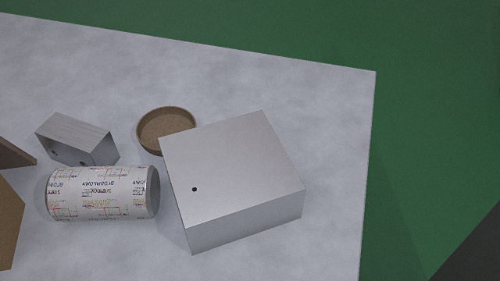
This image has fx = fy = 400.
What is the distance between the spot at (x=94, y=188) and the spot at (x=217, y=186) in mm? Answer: About 143 millimetres.
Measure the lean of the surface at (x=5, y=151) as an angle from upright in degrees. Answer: About 22 deg.
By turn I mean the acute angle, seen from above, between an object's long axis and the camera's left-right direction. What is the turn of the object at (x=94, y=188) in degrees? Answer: About 2 deg.
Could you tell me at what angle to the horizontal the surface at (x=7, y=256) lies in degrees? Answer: About 90 deg.
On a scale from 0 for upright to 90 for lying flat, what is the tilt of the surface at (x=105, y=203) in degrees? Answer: About 35 deg.
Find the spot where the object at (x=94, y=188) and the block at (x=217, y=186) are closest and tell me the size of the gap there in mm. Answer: About 11 millimetres.
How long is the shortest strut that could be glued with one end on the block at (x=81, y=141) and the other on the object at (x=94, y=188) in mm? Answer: About 10 millimetres.
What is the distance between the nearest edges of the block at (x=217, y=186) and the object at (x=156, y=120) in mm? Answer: About 16 millimetres.
